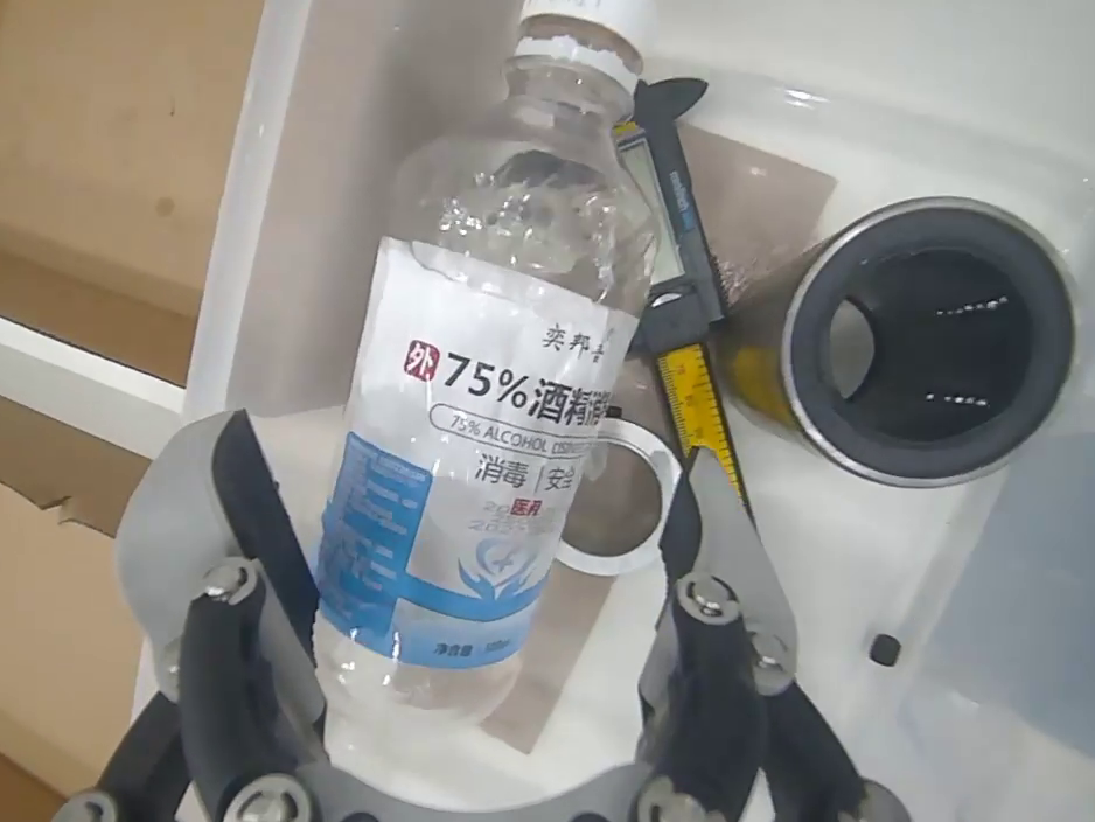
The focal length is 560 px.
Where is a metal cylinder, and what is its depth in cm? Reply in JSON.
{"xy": [913, 345], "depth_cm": 13.4}
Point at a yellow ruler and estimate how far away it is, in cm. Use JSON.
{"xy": [685, 370], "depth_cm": 16.3}
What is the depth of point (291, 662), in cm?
8.7
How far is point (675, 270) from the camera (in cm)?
15.4
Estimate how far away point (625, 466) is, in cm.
18.1
